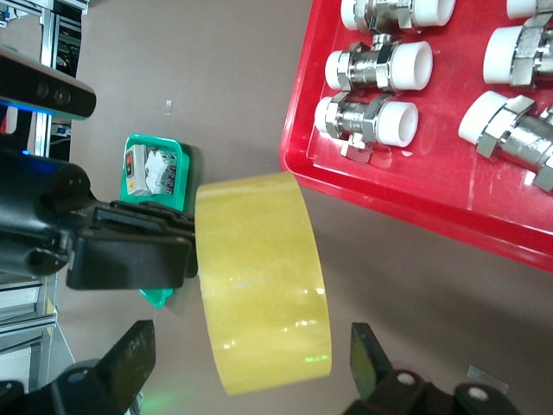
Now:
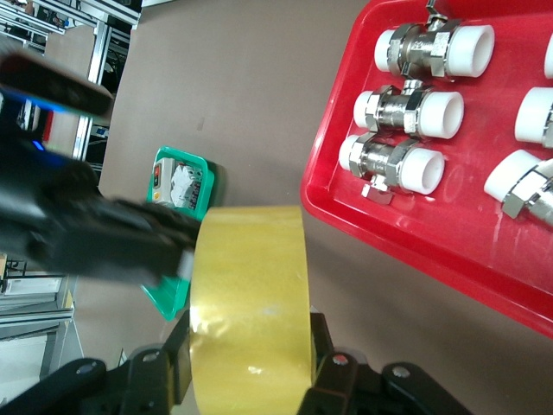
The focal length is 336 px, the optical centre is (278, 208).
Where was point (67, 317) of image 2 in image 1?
[51, 323]
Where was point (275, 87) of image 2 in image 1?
[242, 60]
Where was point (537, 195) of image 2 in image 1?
[508, 132]
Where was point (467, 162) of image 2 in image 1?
[439, 111]
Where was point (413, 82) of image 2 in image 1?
[381, 36]
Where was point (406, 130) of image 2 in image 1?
[379, 85]
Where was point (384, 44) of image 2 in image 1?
[350, 1]
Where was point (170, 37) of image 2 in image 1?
[125, 19]
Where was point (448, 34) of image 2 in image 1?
out of view
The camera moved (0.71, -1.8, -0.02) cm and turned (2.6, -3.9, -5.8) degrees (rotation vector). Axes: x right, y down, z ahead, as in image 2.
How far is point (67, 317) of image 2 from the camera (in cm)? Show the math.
Same point in image 1: (51, 323)
Lens distortion: small
Without the rotation = (51, 323) rotated by (-2.6, 3.9, 5.8) degrees = (69, 313)
Disparity in y = 313 - 317 = -4 px, too small to triangulate
Depth ≈ 138.0 cm
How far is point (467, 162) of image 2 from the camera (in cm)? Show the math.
Same point in image 1: (439, 111)
Lens distortion: small
Without the rotation = (439, 111) rotated by (-2.6, 3.9, 5.8) degrees = (475, 142)
Disparity in y = 142 - 162 = -20 px
Pixels from centre = 142 - 208 = -66 px
Depth = (focal length × move down - pixels from centre × move ahead) / disparity = (336 × (-1.8) - (-66) × (-0.02)) / (-20) = (-604.8 - 1.32) / (-20) = -606.12 / (-20) = 30.3 cm
